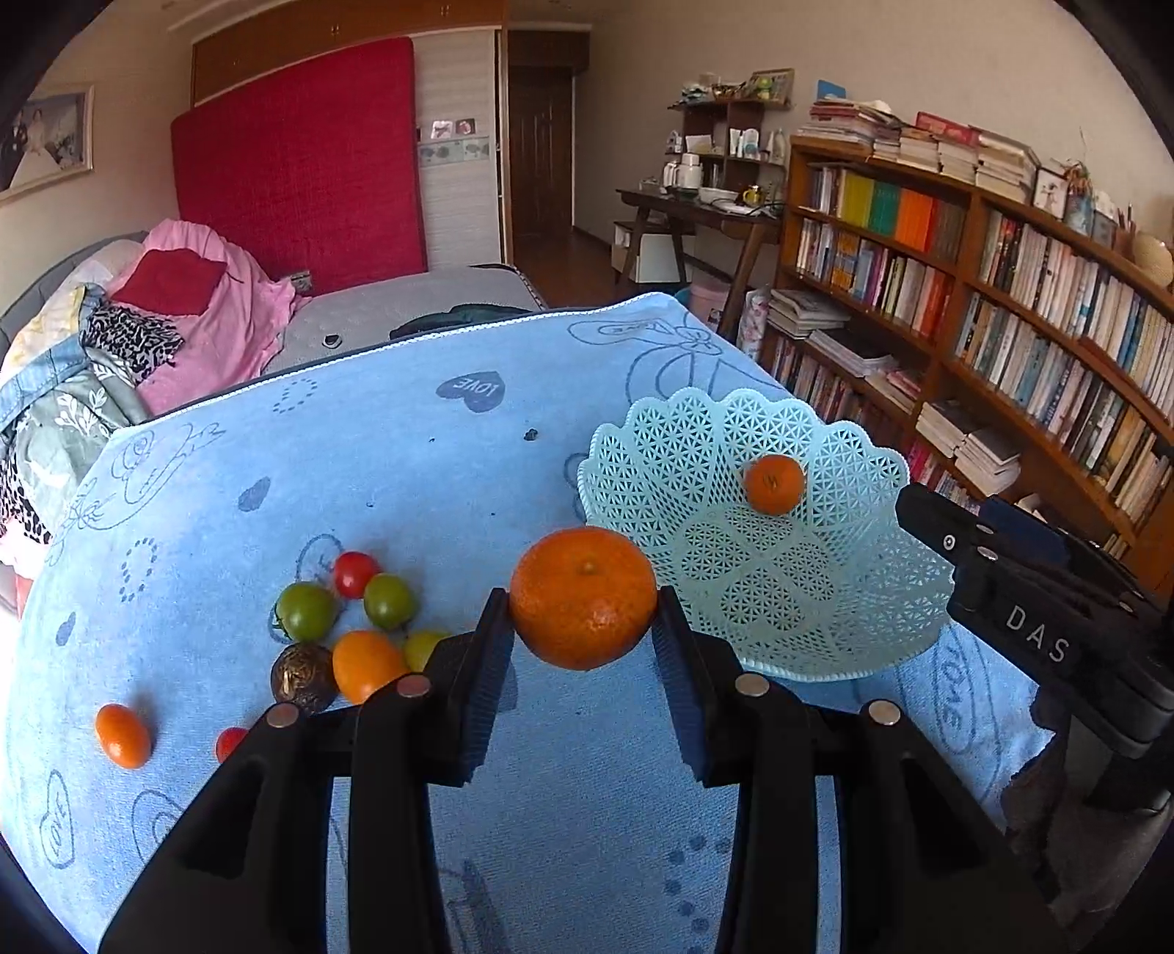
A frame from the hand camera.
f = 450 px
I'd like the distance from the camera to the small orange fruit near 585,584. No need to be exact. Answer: roughly 4 in
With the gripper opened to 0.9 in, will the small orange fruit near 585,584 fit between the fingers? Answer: no
